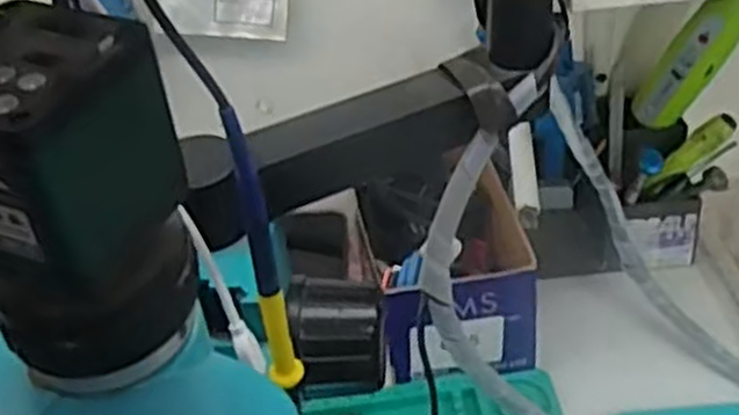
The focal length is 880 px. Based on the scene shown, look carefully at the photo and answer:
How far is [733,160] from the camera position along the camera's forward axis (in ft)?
2.406

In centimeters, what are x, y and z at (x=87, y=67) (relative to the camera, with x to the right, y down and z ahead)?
(-5.9, -2.9, 18.1)

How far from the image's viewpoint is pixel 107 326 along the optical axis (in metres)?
0.211

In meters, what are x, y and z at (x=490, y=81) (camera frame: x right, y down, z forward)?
(0.056, -0.059, 0.401)

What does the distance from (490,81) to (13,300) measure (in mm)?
250

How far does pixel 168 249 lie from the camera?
0.722ft

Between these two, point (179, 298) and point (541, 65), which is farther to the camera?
point (541, 65)

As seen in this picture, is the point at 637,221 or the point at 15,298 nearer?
the point at 15,298

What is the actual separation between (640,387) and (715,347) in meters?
0.056

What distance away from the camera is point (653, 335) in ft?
1.973

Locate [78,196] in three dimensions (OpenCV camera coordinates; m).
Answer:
(-0.061, -0.003, 0.185)

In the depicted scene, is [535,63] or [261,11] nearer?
[535,63]

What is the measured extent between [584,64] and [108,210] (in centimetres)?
49.3

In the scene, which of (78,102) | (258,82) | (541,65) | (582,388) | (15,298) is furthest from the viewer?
(258,82)

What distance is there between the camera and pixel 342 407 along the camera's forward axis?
1.886 feet

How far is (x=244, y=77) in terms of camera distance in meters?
0.627

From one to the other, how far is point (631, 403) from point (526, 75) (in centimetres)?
26.0

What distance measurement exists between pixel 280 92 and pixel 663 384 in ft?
1.073

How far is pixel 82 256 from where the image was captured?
193 millimetres

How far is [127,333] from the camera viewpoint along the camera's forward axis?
216mm

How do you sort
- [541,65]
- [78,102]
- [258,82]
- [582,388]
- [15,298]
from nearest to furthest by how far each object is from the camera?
[78,102]
[15,298]
[541,65]
[582,388]
[258,82]

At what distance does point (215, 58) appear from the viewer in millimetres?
605

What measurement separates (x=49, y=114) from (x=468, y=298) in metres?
0.395
